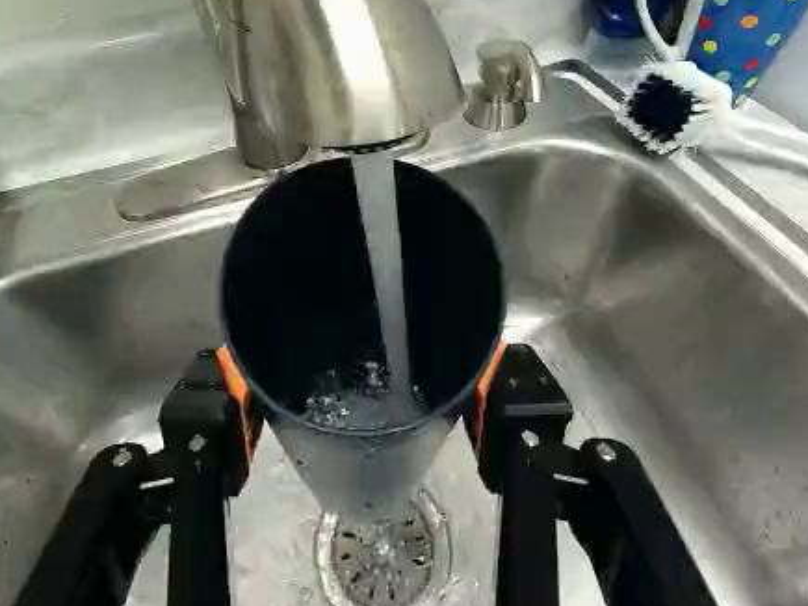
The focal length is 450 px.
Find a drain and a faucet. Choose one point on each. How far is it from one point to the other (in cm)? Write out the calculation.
Drain: pixel (385, 567), depth ≈ 36.5 cm
Faucet: pixel (318, 23), depth ≈ 10.8 cm
Offset across the image ≈ 32.0 cm
Depth offset = 36.5 - 10.8 = 25.7 cm
Straight-line distance = √(offset across the image² + depth offset²) = √(32.0² + 25.7²) = 41.0 cm
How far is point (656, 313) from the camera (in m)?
0.36
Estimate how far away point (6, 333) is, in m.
0.33
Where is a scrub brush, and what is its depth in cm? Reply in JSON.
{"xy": [678, 108], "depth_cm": 31.2}
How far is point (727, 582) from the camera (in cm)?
31.9
